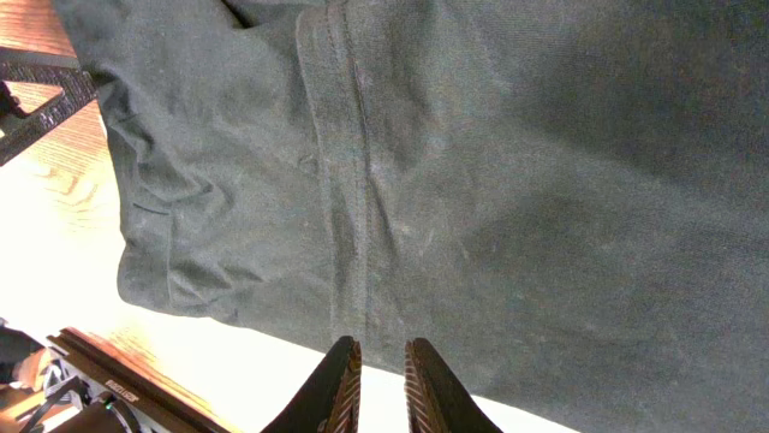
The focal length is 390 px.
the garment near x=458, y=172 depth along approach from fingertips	95 mm
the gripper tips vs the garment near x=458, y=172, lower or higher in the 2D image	Lower
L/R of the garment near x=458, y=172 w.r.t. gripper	Right
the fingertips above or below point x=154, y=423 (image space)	Above
